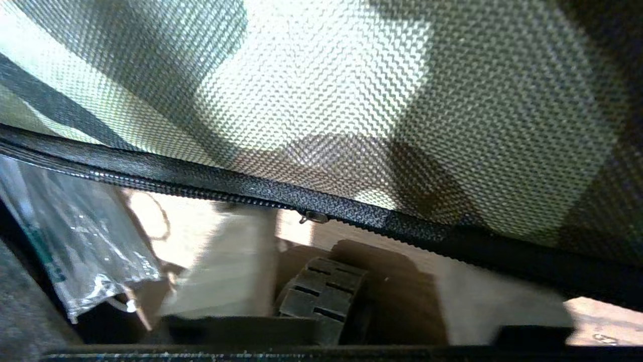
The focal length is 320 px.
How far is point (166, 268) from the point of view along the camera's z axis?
53.2 cm

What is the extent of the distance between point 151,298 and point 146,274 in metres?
0.125

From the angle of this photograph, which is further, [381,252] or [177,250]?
[177,250]

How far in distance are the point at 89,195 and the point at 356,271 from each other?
0.388m

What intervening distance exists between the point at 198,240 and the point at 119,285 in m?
0.183

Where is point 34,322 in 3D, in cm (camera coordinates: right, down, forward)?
(-44.1, 21.3, 49.3)

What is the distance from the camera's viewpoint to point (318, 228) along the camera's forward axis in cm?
33.2

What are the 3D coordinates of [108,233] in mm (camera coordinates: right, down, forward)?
(-315, 74, 476)

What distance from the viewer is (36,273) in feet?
1.599

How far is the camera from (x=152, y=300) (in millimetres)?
631

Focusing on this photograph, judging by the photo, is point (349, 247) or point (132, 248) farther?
point (132, 248)

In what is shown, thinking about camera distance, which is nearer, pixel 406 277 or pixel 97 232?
pixel 406 277

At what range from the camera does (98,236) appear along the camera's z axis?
47.1 cm

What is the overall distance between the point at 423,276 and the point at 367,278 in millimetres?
57

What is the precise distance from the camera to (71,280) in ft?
1.569

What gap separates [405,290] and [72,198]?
45.1cm

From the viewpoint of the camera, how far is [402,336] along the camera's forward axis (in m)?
0.357

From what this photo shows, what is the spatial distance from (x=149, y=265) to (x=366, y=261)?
0.386 meters

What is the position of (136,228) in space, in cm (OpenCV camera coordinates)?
(-28.7, 6.9, 49.7)

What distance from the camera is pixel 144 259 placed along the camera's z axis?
518 mm

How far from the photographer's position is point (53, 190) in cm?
43.1
